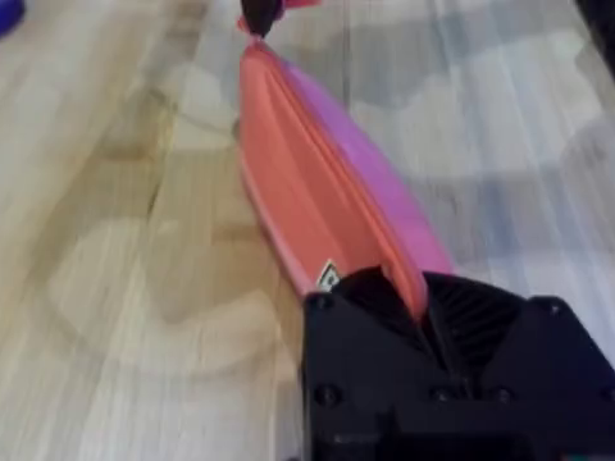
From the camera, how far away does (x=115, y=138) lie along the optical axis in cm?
34.1

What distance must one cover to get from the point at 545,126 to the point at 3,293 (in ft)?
1.331

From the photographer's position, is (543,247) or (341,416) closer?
(341,416)

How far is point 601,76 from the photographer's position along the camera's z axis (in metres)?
0.424

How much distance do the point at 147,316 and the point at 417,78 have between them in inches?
11.48

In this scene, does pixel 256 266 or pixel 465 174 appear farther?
pixel 465 174

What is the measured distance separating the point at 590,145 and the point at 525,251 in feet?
0.418

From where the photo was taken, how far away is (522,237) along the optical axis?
320mm

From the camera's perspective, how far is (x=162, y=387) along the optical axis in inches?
9.81

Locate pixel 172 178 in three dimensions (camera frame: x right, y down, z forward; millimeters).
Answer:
(-95, -36, 325)

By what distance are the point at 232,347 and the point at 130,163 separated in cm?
15.6

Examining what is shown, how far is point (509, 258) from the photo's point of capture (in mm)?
310

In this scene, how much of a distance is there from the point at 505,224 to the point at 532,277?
41 millimetres

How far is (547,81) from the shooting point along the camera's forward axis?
41.5 centimetres

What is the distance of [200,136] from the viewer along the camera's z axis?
0.348 meters

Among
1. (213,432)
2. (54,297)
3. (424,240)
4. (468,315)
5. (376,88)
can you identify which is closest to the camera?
(468,315)

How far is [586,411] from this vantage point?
107 mm

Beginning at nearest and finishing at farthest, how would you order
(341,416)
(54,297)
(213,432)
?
(341,416) → (213,432) → (54,297)

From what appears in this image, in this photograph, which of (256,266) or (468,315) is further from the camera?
(256,266)

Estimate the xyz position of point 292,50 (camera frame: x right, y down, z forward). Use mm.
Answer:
(-13, -157, 410)

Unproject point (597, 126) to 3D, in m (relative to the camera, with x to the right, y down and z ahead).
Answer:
(0.236, -0.085, 0.387)

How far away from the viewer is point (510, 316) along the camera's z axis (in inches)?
6.17

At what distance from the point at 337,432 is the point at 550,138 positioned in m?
0.346
